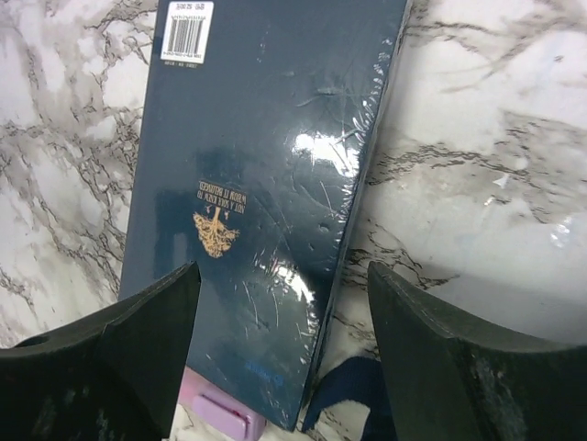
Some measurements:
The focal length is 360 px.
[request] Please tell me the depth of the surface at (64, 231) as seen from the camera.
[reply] About 12.2 in.
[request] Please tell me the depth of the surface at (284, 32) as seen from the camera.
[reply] About 6.6 in.
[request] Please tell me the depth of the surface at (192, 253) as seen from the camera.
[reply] About 8.1 in.
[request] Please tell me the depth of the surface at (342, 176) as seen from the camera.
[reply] About 6.3 in.
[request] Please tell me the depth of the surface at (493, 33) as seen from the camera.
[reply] About 5.7 in.
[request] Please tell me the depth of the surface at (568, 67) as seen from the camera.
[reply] About 5.3 in.
